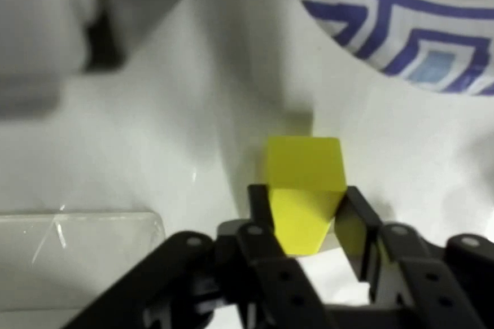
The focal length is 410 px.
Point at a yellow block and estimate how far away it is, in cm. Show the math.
Pixel: (304, 164)
Edge pixels: (268, 196), (344, 193)
Size in pixels = √((344 − 268)² + (196 − 193)²) = 76 px
Real size ≈ 2.8 cm
Depth = focal length × real size / size in pixels = 410 × 2.8 / 76 = 15.1 cm
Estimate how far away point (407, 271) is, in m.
0.099
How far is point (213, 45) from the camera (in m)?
0.161
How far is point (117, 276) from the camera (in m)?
0.228
